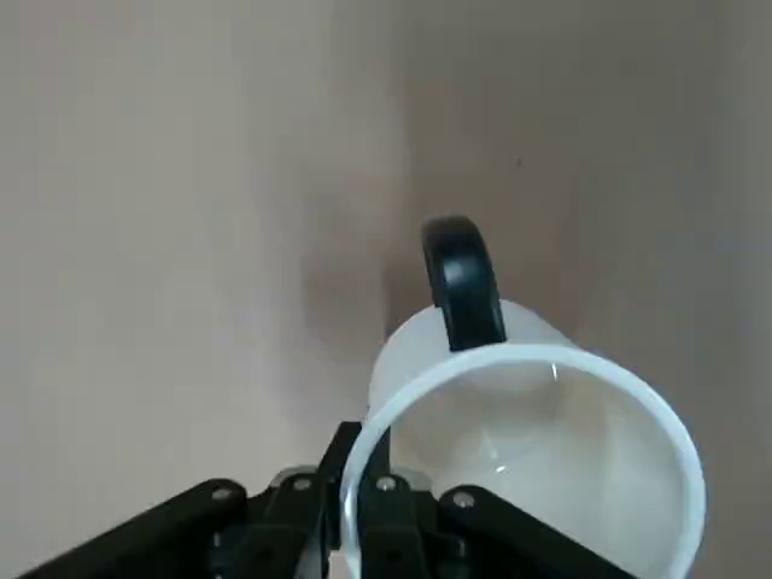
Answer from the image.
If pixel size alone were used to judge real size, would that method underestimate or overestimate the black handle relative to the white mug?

overestimate

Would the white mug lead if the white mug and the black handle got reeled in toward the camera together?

no

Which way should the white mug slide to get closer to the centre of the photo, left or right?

left

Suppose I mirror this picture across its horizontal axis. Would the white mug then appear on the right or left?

right

